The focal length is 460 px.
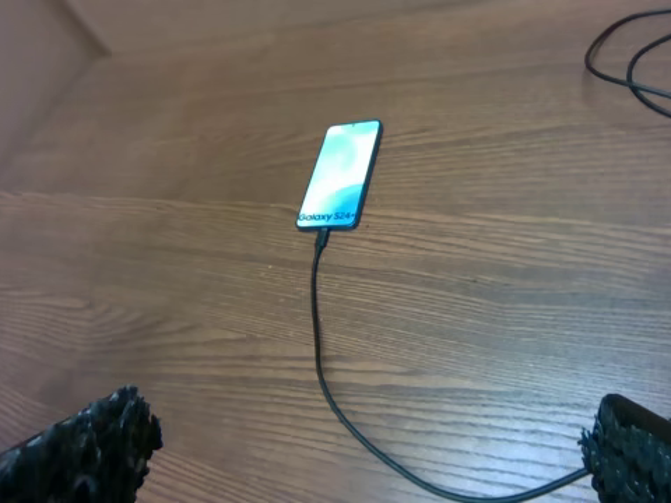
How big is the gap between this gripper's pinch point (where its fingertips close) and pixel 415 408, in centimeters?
29.1

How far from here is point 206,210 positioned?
611 mm

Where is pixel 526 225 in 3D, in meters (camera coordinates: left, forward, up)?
(-0.178, 0.408, 0.024)

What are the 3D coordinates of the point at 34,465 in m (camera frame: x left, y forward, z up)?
(0.043, 0.068, -0.030)

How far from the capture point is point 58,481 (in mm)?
72

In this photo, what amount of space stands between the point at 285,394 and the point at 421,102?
1.231 ft

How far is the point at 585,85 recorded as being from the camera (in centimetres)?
46.6

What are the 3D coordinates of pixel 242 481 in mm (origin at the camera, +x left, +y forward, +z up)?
(78, 393, -196)

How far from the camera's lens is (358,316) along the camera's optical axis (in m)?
0.432

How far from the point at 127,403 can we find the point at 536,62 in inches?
22.31

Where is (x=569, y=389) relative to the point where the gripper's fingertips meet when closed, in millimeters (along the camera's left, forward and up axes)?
(-167, 229, -69)

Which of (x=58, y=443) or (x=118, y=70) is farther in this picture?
(x=118, y=70)

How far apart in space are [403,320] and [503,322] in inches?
3.50

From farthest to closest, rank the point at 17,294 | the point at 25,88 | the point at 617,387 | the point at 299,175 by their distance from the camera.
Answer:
the point at 25,88
the point at 17,294
the point at 299,175
the point at 617,387

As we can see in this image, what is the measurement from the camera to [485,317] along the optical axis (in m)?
0.379

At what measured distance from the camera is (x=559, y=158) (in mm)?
431

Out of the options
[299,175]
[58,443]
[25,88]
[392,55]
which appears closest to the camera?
[58,443]

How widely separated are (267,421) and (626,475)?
371mm

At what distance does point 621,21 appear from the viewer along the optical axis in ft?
1.617

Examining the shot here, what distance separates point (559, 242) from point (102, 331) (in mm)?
520

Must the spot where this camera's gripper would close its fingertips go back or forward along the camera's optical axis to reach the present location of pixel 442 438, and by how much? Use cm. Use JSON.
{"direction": "forward", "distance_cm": 25.0}

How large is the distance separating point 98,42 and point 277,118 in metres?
0.645

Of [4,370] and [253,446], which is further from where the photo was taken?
[4,370]

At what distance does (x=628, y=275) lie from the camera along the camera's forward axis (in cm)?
34.8

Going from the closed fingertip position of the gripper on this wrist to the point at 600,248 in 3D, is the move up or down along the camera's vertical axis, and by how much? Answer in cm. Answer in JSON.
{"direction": "up", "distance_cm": 3.7}

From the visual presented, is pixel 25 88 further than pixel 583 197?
Yes

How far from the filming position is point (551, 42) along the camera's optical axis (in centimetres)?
52.1
